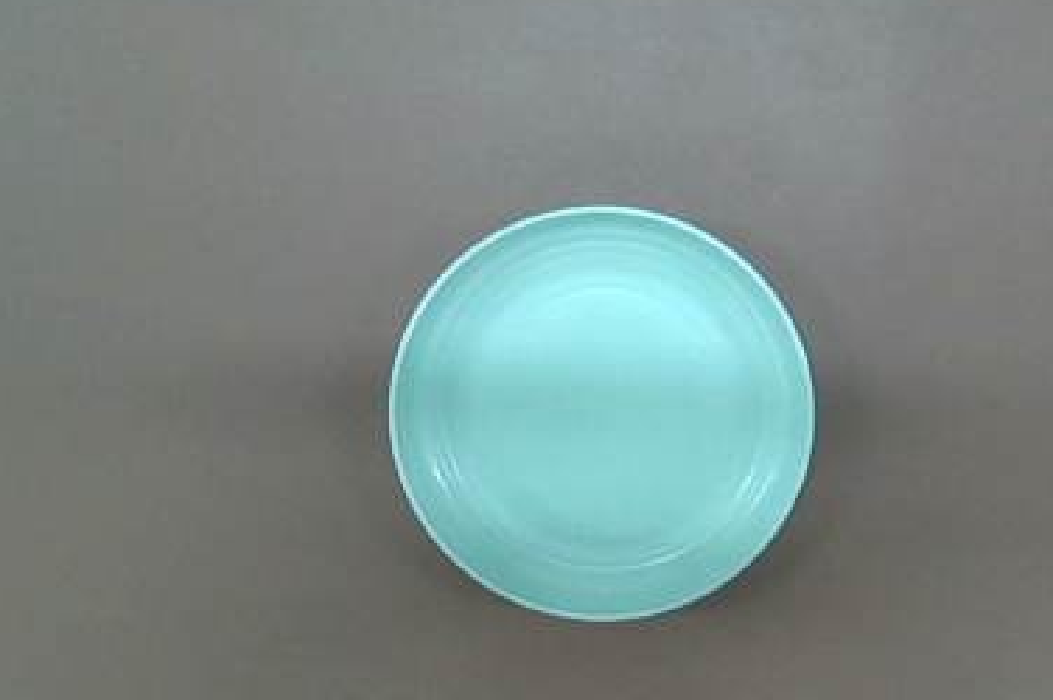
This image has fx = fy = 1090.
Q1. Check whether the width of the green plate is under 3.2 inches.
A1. no

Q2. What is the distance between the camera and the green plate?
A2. 20.8 inches

